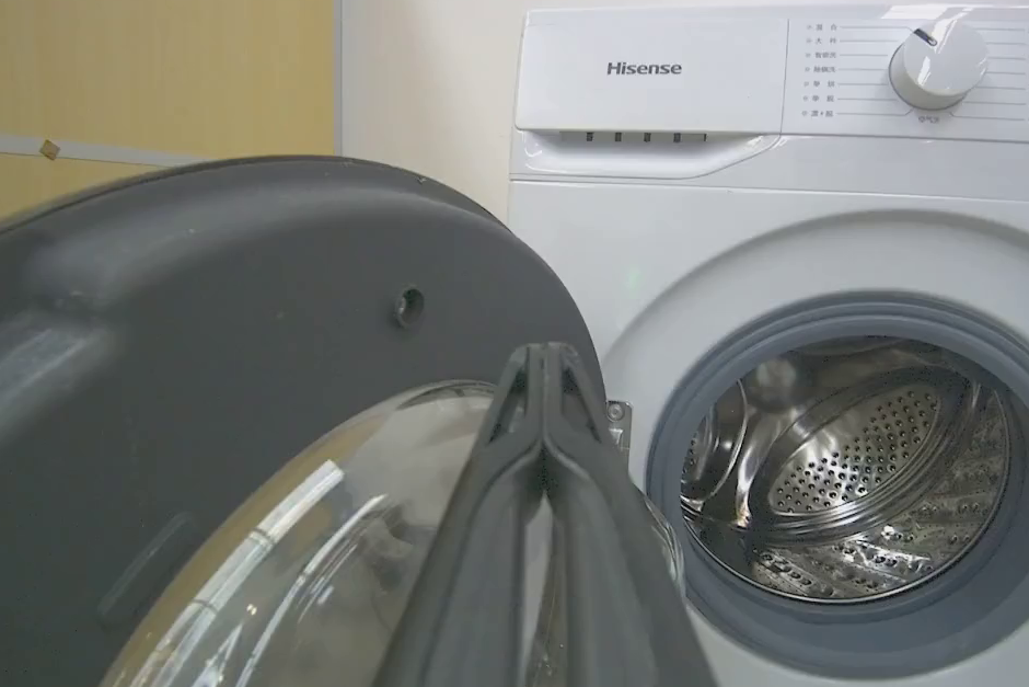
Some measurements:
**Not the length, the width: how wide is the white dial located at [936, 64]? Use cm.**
6.4 cm.

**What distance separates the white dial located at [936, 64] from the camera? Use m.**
0.353 m.

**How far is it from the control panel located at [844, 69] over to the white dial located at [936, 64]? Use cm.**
5.8 cm.

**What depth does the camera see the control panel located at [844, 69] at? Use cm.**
37.6 cm.

